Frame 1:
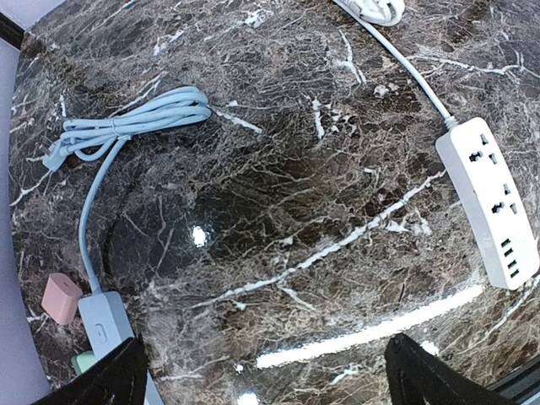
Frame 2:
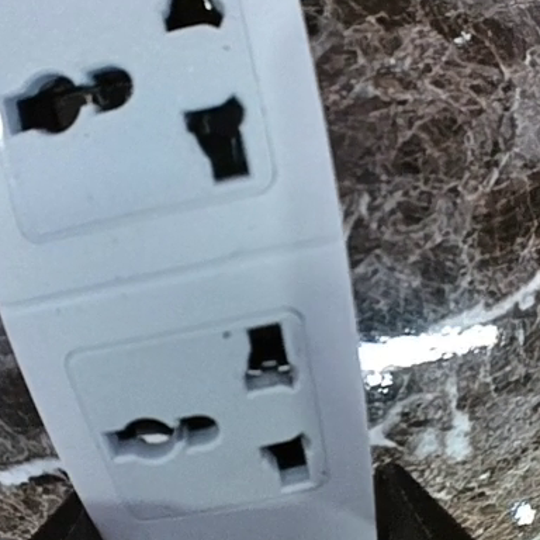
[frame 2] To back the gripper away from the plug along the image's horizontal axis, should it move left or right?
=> right
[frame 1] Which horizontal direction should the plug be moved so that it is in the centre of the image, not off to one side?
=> left
